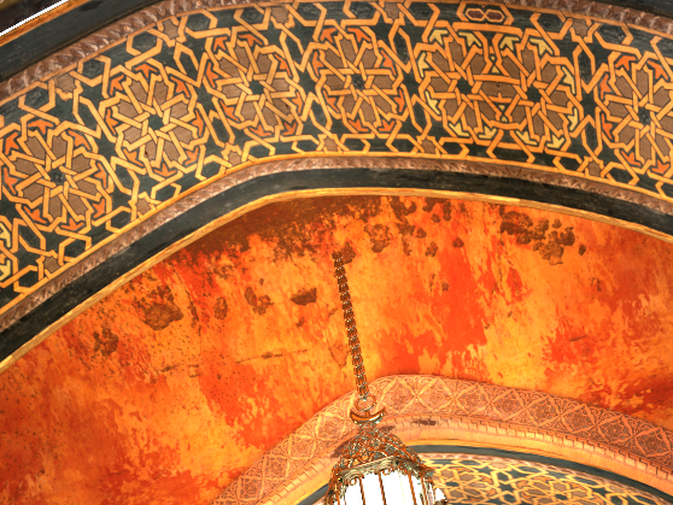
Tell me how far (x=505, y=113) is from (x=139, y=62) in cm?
126

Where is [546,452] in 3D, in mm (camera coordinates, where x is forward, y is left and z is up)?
(5499, -1173, -1101)

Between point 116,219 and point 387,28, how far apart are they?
4.23 feet

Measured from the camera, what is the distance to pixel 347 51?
3627 mm

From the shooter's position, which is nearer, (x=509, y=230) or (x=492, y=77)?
(x=492, y=77)

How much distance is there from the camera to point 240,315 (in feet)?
19.5

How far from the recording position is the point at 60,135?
12.3 feet

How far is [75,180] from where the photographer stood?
387cm

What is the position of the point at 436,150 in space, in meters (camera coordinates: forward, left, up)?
(3.88, -0.37, 0.38)

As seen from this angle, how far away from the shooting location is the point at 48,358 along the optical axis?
6047mm

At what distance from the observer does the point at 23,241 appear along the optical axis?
3891 mm

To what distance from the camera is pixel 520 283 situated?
19.1 feet

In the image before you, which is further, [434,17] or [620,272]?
[620,272]

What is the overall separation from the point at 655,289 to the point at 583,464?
110 cm

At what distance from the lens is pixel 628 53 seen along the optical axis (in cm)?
310

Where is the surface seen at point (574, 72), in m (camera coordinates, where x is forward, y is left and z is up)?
(3.29, -0.76, 0.58)

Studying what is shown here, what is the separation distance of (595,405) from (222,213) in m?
2.52

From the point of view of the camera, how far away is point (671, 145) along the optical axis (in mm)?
3265

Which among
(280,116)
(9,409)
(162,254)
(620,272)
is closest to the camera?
(280,116)

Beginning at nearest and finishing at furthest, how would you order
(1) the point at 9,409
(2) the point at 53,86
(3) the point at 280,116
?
(2) the point at 53,86
(3) the point at 280,116
(1) the point at 9,409

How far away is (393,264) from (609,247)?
1.24 meters

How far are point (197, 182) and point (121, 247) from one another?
0.38m

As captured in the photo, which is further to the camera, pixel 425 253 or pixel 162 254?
pixel 425 253
